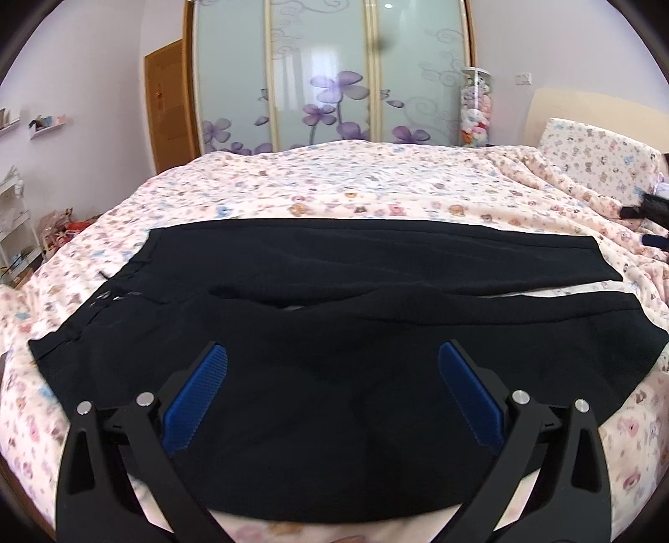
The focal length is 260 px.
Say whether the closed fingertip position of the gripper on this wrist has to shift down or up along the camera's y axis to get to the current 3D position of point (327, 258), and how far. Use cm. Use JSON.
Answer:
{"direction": "up", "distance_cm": 5.4}

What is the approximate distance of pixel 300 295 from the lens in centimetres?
23.6

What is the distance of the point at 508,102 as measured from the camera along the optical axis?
120.2 cm

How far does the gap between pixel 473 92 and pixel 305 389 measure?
2.208 meters

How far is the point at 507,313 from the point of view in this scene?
0.222 meters

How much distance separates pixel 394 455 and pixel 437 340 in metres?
0.114

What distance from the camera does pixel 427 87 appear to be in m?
1.632

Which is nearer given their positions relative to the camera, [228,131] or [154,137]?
[228,131]

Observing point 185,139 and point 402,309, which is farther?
point 185,139

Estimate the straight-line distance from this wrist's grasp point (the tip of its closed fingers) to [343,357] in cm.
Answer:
8.5

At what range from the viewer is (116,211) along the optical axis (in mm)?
558

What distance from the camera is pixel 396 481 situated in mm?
115

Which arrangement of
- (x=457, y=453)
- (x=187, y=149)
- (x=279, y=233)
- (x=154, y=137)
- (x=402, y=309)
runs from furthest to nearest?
(x=154, y=137) > (x=187, y=149) > (x=279, y=233) > (x=402, y=309) > (x=457, y=453)

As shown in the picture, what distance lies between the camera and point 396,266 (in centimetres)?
31.3

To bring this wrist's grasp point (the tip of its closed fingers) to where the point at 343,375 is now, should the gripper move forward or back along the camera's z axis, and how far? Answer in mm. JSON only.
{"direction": "forward", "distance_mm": 71}

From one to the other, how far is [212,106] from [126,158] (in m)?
1.335

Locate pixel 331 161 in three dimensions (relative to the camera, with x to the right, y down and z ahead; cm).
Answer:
(-0.9, -43.9, 94.9)

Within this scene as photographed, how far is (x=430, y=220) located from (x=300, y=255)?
0.765 ft

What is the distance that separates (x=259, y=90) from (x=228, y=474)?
92.73 inches

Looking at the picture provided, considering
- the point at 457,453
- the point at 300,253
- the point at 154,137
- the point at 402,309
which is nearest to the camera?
the point at 457,453

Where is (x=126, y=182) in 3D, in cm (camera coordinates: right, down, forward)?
(-236.8, -103.1, 207.7)

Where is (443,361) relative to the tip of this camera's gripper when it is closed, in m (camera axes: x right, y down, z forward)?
(0.050, 0.005, -0.025)

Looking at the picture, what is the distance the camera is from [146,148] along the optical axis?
2.330 m

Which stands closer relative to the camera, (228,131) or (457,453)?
(457,453)

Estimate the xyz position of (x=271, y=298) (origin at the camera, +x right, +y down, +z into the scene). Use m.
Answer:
(-0.058, 0.024, 0.233)

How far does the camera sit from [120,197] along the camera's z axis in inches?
79.39

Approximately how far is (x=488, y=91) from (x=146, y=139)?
3.705 meters
